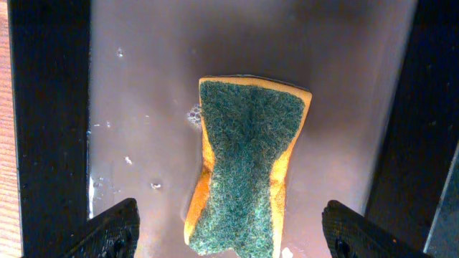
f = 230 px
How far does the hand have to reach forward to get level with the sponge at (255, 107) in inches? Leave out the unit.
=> 1.1
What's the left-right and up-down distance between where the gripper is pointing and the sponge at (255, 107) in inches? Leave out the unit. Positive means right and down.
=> (+0.5, -1.4)
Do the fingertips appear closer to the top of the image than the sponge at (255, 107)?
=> no
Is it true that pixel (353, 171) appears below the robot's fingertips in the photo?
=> no
